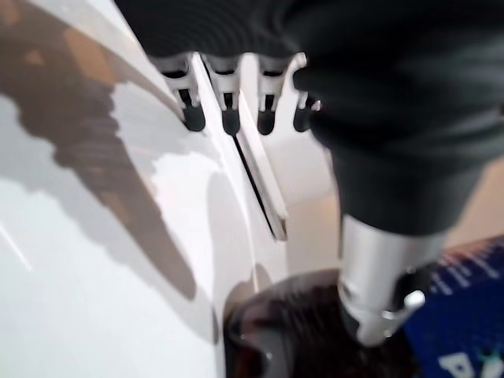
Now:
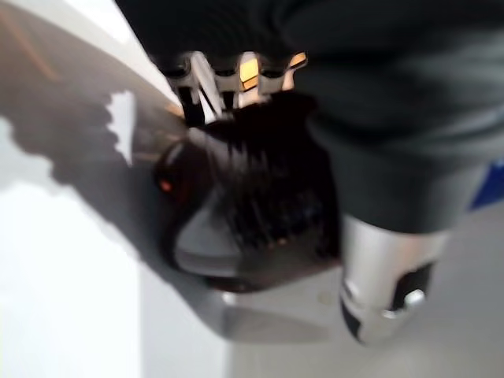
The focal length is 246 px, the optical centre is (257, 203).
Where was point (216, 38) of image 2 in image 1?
on the gripper
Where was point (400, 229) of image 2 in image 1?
on the gripper
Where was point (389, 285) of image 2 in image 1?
on the gripper
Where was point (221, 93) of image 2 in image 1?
on the gripper
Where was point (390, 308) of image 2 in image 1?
on the gripper
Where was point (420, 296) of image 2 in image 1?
on the gripper
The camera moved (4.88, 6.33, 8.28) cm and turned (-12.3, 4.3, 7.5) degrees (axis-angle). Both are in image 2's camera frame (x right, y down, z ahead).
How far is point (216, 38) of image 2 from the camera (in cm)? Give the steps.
Same point in image 1: it moves with the camera, so can't triangulate
Depth by eye ≈ 7.3 cm
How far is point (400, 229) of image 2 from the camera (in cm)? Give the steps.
Same point in image 1: it moves with the camera, so can't triangulate
Depth by eye ≈ 6.6 cm
